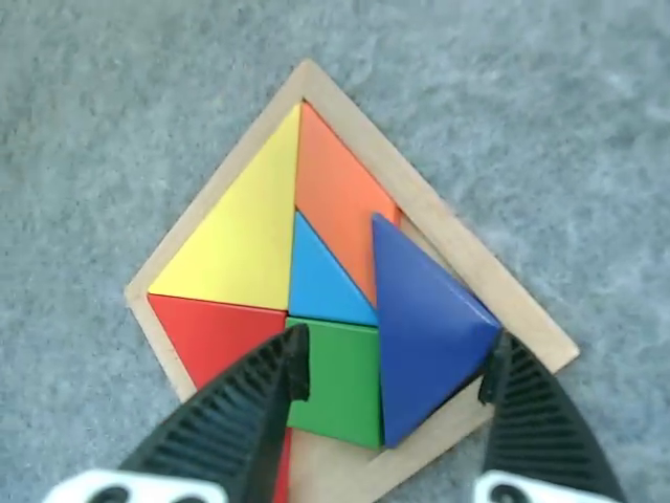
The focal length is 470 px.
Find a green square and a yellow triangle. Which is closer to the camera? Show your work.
Green square: pixel (340, 383), depth: about 14.2 cm
Yellow triangle: pixel (236, 236), depth: about 16.4 cm
Comparison: 14.2 < 16.4
Closer: green square
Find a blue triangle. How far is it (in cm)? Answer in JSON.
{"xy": [424, 326], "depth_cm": 13.0}
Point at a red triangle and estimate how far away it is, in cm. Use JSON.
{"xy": [210, 335], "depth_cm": 16.8}
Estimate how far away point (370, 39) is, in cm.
15.2
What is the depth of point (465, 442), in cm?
13.3
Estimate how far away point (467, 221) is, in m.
0.133
